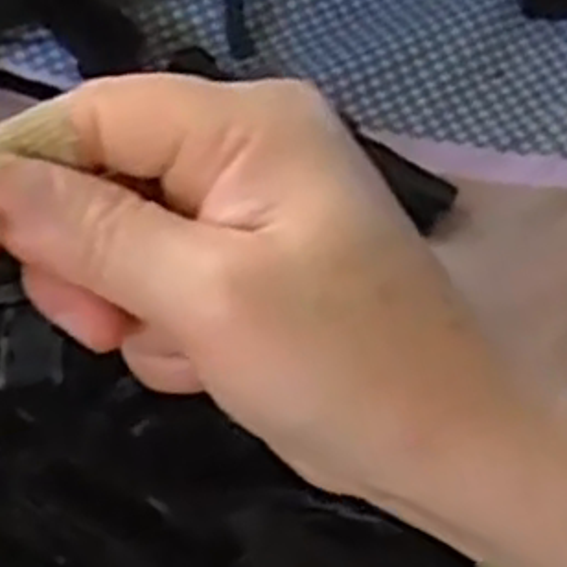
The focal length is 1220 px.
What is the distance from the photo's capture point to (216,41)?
1.349 feet

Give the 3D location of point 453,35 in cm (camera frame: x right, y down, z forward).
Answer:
(5.8, -8.5, 42.4)

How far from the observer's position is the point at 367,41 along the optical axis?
41.9cm

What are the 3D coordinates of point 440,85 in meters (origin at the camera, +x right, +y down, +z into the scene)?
(0.052, -0.066, 0.413)

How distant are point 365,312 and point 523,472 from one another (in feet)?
0.149

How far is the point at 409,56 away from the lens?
1.369ft

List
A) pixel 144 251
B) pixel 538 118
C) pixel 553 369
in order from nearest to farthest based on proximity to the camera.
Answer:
pixel 144 251 → pixel 553 369 → pixel 538 118

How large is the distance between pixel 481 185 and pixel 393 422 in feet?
0.598

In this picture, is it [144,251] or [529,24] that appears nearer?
[144,251]

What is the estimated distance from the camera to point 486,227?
0.378 meters

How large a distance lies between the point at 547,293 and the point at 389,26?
0.373 ft

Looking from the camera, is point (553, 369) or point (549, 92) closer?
point (553, 369)

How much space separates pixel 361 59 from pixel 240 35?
0.137ft

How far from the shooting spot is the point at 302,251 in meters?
0.212

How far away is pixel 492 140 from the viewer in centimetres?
40.1

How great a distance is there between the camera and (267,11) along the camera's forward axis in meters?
0.421

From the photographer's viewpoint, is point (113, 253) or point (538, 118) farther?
point (538, 118)

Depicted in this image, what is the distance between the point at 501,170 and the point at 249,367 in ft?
0.653

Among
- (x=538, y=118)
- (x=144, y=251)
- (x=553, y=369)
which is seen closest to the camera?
(x=144, y=251)

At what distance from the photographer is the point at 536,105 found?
409 millimetres

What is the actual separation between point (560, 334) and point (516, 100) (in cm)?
8.9

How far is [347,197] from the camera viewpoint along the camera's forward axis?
0.221 metres

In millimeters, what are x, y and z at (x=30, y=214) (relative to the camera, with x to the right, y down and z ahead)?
(-47, -13, 222)
